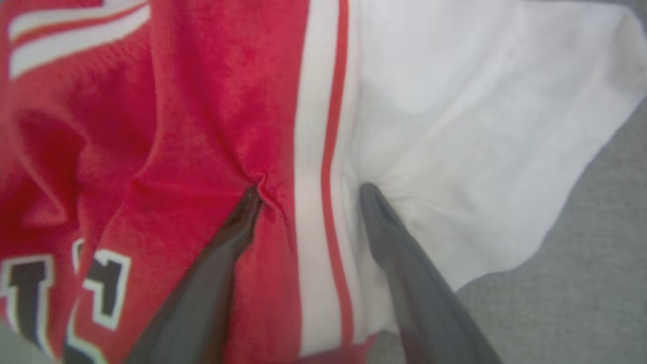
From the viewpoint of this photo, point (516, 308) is 8.7 centimetres away.
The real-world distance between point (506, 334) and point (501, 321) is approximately 0.6 centimetres.
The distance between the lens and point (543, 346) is 8.6 centimetres.
